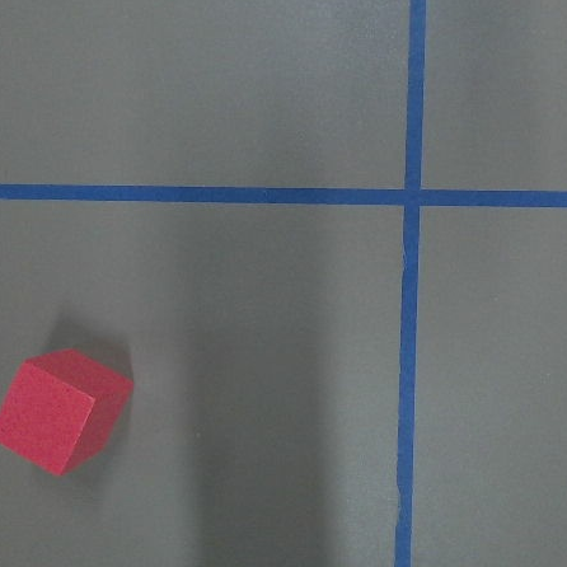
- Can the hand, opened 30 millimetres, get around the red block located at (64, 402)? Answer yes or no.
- no
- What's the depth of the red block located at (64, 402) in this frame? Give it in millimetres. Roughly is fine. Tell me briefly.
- Depth: 335 millimetres.
